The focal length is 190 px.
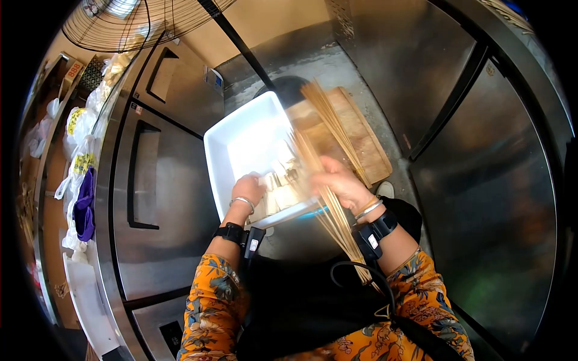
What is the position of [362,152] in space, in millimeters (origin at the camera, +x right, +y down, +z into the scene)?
(185, -91, 490)

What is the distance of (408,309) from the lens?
20.1 centimetres

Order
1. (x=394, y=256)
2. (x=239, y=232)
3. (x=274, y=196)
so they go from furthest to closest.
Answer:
(x=274, y=196), (x=239, y=232), (x=394, y=256)

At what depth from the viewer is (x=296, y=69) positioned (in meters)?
1.117

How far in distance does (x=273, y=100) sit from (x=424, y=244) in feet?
2.920

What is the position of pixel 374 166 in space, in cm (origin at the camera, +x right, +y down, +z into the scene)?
(21.4, -5.1, 47.5)

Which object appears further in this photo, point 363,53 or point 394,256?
point 363,53

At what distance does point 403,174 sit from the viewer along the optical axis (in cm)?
78.7

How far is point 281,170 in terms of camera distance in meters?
0.442

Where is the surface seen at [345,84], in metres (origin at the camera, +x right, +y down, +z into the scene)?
(0.290, -0.599, 0.965)

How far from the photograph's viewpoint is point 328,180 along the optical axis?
335mm

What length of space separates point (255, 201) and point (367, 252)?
0.849ft

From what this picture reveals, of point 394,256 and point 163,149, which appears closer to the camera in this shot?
point 394,256

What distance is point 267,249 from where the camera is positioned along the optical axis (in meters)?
0.925

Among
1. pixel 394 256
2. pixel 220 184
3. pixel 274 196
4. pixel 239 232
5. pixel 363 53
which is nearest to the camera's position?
pixel 394 256

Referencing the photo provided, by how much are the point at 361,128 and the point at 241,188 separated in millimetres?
373

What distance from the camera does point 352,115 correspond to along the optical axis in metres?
0.516

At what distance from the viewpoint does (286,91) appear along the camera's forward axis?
102.7 cm

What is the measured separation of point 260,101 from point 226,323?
0.543 meters

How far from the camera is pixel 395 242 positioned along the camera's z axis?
0.280 metres

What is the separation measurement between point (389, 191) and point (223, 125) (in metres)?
0.713

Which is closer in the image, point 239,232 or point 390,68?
point 239,232

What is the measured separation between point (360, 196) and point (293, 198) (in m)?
0.194
